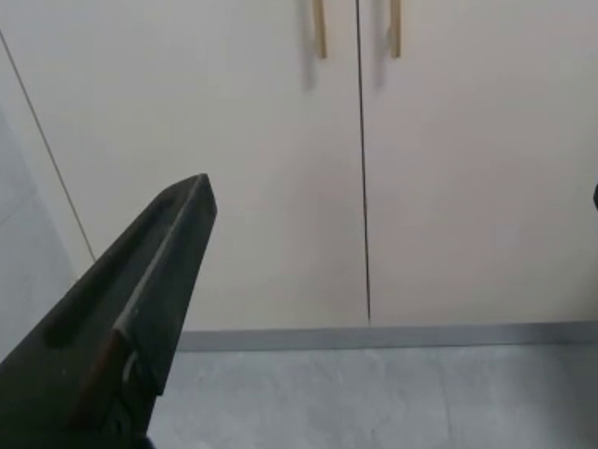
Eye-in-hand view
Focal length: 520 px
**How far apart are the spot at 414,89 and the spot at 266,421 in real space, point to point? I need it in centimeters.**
57.0

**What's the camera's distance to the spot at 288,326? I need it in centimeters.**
81.6

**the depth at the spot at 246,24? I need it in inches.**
21.1

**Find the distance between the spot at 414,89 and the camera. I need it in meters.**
0.558

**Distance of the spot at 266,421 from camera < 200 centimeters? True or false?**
True.

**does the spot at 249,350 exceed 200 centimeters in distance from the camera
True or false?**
False.

